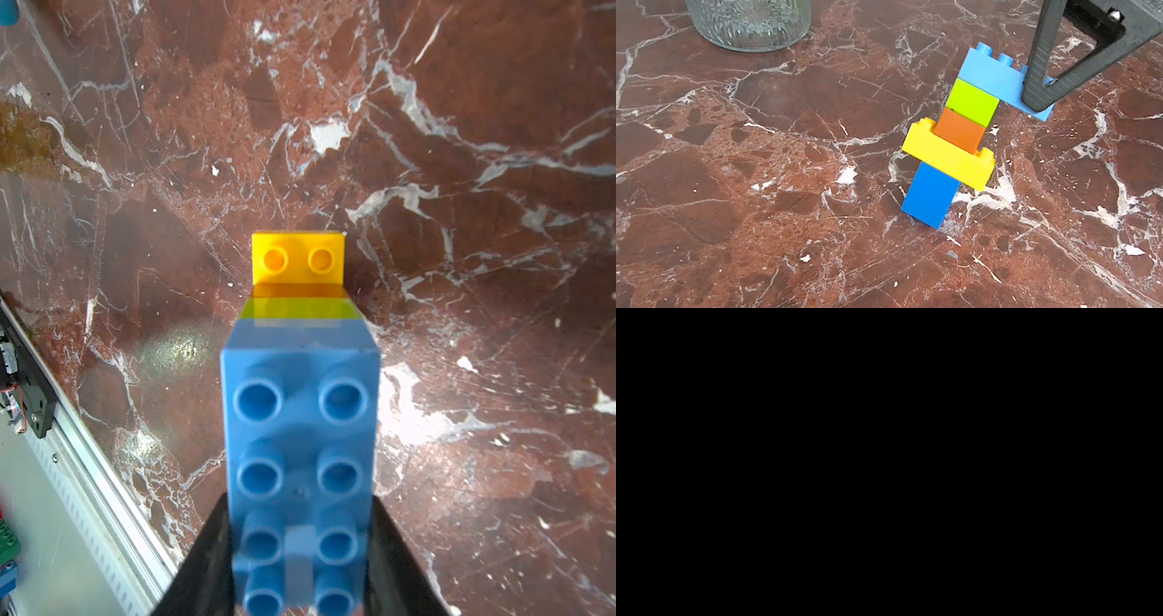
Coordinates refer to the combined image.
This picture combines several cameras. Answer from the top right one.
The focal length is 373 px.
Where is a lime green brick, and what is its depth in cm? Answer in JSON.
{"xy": [972, 99], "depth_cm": 24.8}
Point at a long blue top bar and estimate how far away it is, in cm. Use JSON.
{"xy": [992, 70], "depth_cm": 24.3}
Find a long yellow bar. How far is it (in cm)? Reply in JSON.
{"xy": [945, 152], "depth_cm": 26.4}
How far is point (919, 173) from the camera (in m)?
0.276
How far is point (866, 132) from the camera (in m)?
0.345
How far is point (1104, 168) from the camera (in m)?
0.370
